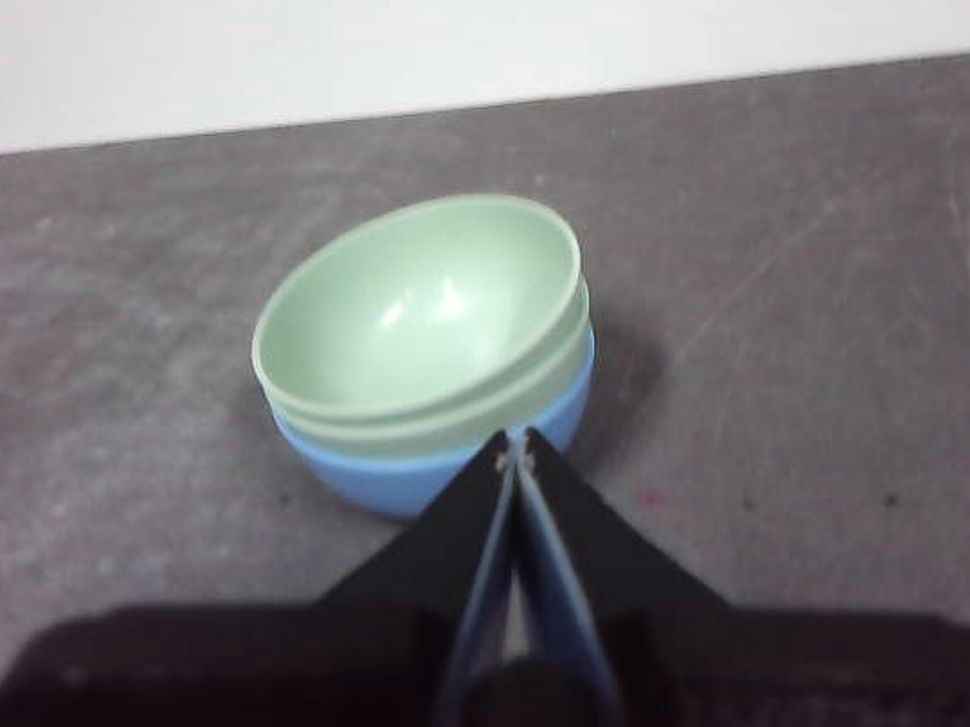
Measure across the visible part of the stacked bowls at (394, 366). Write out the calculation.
Physical span ≈ 12.8 cm
Edge pixels: (274, 420), (586, 281)
Span in the image = √((586 − 274)² + (420 − 281)²) = 342 px
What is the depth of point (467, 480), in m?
0.109
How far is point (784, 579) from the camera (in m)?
0.289
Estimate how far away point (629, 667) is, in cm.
6.5
